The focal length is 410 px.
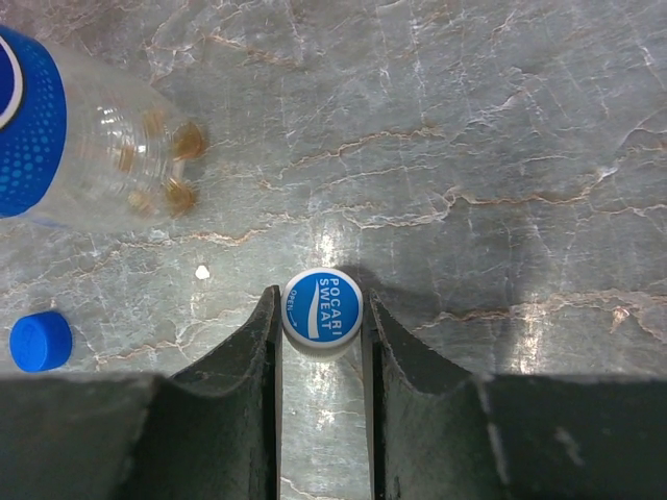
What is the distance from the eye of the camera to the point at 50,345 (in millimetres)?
201

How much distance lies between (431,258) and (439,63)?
0.070 m

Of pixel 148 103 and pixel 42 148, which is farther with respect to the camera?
pixel 148 103

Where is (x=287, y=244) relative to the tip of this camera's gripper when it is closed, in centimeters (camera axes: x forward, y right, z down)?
(1.7, -1.6, -2.0)

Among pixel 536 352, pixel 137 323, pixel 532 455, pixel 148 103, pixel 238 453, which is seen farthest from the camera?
pixel 137 323

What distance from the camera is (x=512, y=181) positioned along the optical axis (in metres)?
0.137

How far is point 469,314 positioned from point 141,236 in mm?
151

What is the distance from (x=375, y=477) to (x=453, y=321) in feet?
0.189

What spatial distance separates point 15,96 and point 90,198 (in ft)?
0.135

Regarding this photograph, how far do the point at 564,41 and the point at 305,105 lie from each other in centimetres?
9.2

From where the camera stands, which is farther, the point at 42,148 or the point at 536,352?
the point at 536,352

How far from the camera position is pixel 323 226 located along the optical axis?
16.1 centimetres

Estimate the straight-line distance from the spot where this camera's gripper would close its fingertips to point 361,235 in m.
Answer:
0.028

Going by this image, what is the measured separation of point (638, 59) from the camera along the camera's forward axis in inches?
4.90

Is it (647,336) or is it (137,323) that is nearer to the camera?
(647,336)

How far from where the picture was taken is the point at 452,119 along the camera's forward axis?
5.65 inches

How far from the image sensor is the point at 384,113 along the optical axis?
0.152 m

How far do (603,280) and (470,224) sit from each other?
44mm

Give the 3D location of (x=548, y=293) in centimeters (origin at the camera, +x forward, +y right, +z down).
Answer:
(13.4, 7.1, 1.4)

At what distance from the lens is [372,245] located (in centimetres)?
15.4

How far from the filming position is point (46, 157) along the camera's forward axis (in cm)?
11.4

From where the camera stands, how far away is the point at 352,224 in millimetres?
157

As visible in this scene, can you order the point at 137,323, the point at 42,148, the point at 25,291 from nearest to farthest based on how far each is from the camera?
the point at 42,148, the point at 137,323, the point at 25,291

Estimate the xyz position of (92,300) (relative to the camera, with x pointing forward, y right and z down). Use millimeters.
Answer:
(205, -121, 25)

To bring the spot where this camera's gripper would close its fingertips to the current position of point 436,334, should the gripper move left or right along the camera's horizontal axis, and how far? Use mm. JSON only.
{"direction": "right", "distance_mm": 40}

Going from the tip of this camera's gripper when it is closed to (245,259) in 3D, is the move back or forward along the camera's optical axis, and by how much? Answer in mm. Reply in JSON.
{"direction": "forward", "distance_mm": 24}

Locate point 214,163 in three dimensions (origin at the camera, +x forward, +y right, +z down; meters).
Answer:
(0.178, -0.051, -0.039)
